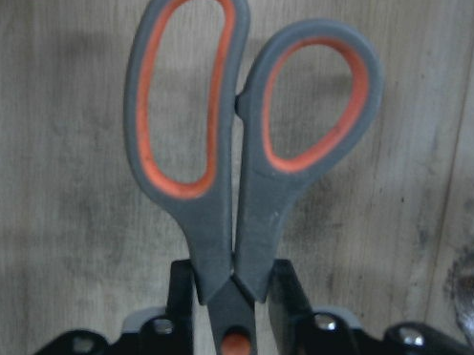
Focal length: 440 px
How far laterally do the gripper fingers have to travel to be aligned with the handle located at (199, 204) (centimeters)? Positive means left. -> +1.1
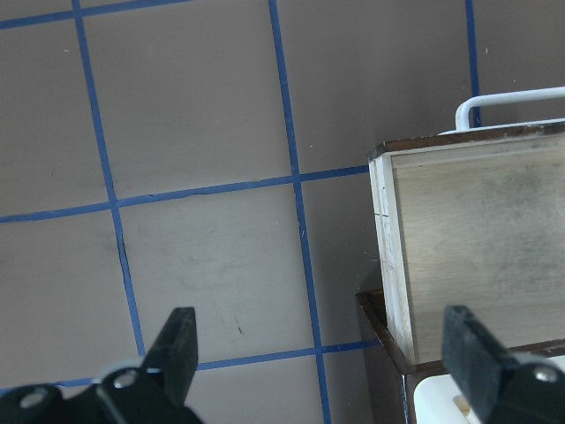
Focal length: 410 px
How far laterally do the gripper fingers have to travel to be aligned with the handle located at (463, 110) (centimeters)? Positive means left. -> -14.5
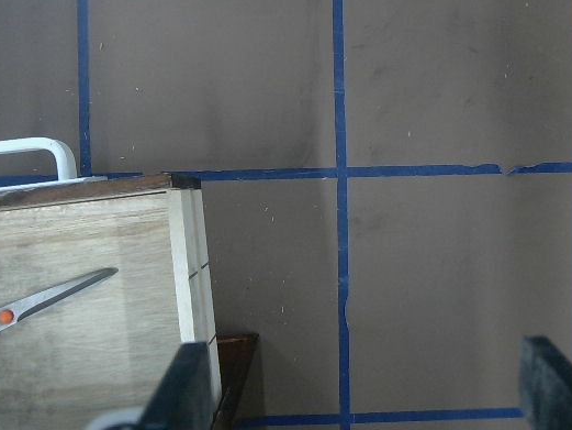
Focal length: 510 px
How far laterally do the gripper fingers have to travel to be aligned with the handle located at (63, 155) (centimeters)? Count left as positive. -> +24.1
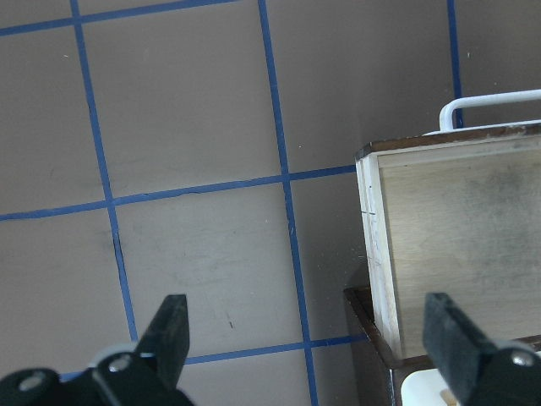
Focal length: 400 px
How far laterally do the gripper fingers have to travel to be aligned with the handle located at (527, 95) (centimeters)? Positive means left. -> -22.5
